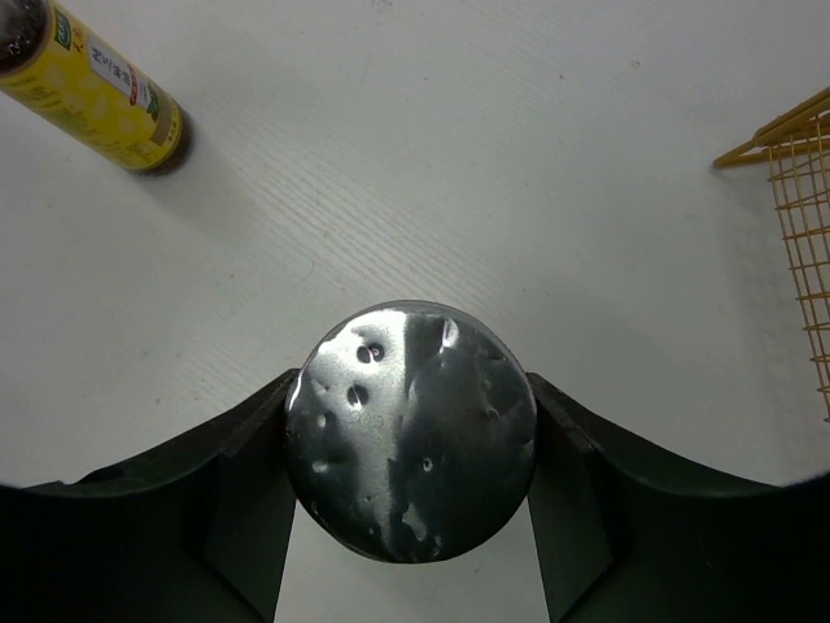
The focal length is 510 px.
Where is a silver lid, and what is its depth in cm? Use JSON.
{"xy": [410, 405], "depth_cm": 10.8}
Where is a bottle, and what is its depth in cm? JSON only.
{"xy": [61, 72], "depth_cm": 17.7}
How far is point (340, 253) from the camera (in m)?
0.261
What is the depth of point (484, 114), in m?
0.262
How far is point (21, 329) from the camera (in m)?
0.263
